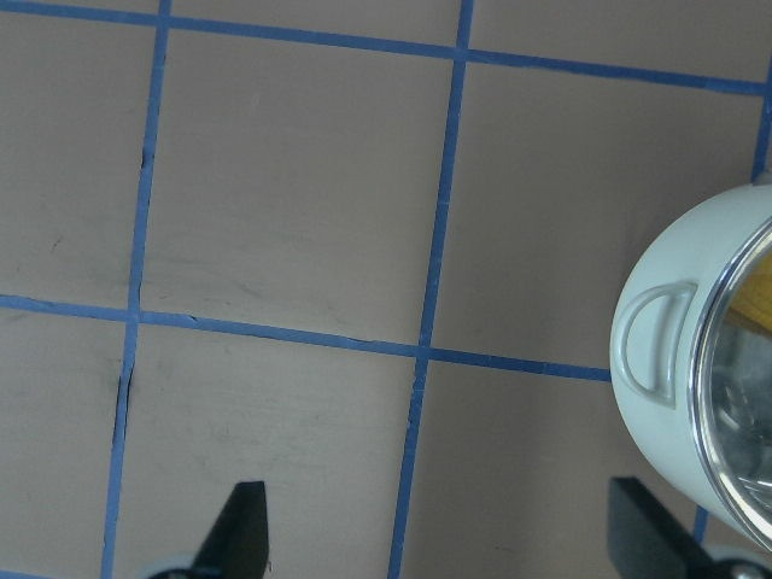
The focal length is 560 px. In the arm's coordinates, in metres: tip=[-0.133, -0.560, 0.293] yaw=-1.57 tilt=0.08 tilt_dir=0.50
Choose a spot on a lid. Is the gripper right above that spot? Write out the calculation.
Lid: pixel (730, 407)
Spot straight below the gripper: (419, 350)
Error right in the picture ~ 0.226 m
Error up in the picture ~ -0.038 m
Picture right, in the arm's axes = (cos(yaw), sin(yaw)) = (cos(-1.57), sin(-1.57)) = (0.001, -1.000)
Picture up, in the arm's axes = (-sin(yaw), cos(yaw)) = (1.000, 0.001)
Move = error right * picture right + error up * picture up = 0.226 * (0.001, -1.000) + (-0.038) * (1.000, 0.001) = (-0.038, -0.226) m
New position = tip + move = (-0.133, -0.560) + (-0.038, -0.226) = (-0.171, -0.786) m
Length of the move = sqrt((-0.038)**2 + (-0.226)**2) = 0.229 m
Lined up (within 0.02 m)? 0.229 >= 0.02, so no
